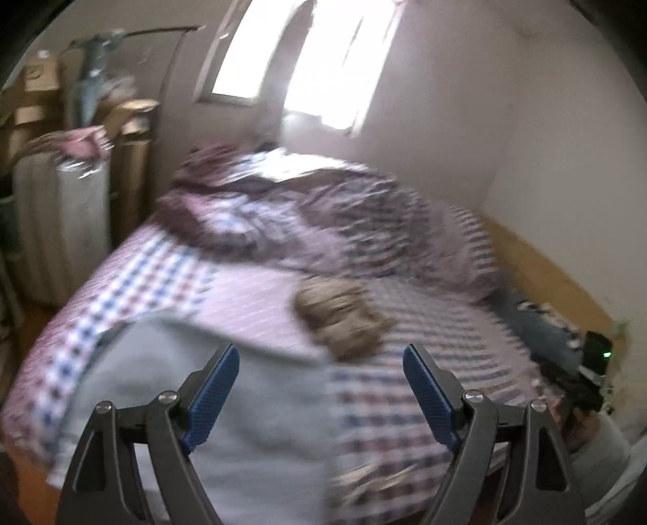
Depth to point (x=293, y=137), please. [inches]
49 inches

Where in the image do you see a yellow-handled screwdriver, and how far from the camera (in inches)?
not found

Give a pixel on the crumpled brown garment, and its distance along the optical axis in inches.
(x=343, y=315), 22 inches

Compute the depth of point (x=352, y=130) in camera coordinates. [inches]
51 inches

